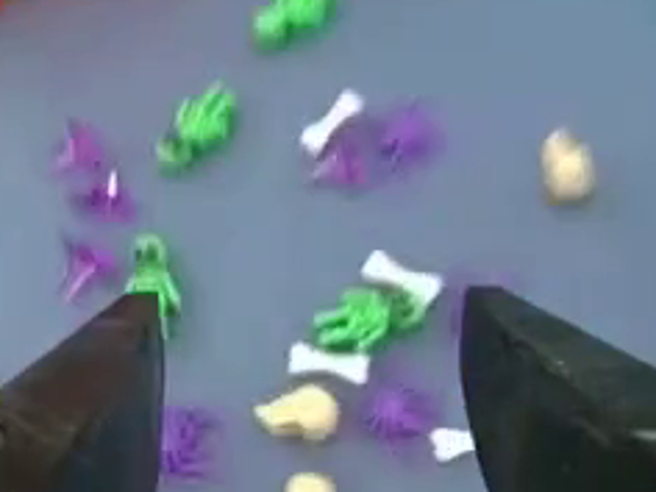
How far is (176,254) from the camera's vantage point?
0.31 metres

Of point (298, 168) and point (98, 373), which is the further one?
point (298, 168)

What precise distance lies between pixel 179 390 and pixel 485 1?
0.18 meters

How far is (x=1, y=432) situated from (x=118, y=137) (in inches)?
10.66

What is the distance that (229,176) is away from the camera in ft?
1.05

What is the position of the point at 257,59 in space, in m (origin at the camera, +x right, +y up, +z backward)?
(-0.027, 0.070, -0.338)

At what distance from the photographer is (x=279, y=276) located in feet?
0.99

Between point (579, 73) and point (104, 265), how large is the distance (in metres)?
0.18

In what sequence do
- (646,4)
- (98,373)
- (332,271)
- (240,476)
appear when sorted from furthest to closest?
(646,4) → (332,271) → (240,476) → (98,373)

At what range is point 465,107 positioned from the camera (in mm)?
324

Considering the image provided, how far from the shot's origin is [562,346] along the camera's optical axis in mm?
91

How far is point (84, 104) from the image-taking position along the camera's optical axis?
33.5 cm

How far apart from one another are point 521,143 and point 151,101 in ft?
0.44

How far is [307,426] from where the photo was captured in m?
0.27

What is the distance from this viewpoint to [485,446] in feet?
0.34

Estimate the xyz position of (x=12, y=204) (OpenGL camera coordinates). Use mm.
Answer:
(-115, 15, -319)

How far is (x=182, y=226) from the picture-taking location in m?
0.31

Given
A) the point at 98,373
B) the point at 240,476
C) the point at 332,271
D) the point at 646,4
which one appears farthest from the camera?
the point at 646,4

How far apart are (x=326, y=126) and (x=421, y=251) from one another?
0.06m

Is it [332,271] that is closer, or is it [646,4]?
[332,271]

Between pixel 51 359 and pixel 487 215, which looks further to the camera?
pixel 487 215

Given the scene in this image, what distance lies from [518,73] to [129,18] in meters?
0.15

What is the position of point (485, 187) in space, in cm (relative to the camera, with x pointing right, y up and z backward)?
(5.1, 2.0, -31.1)
